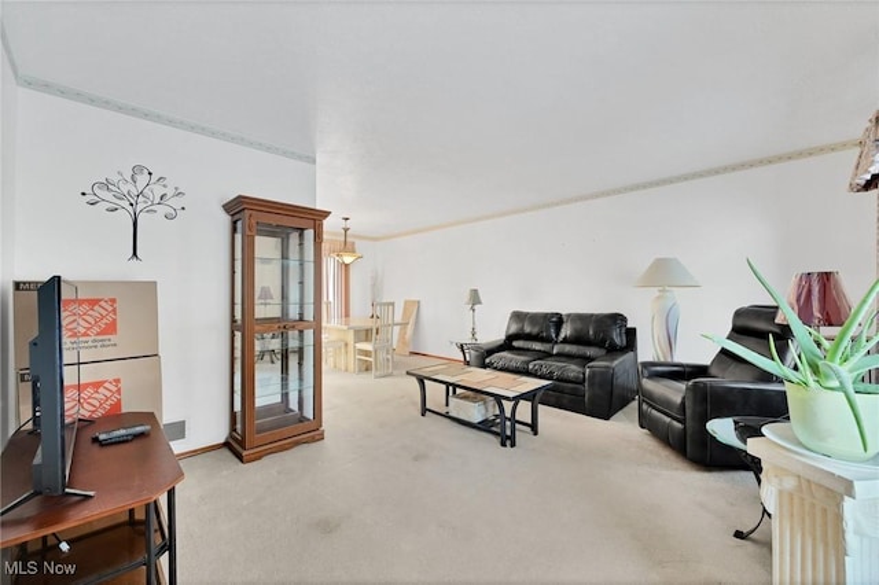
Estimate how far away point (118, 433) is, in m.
1.559
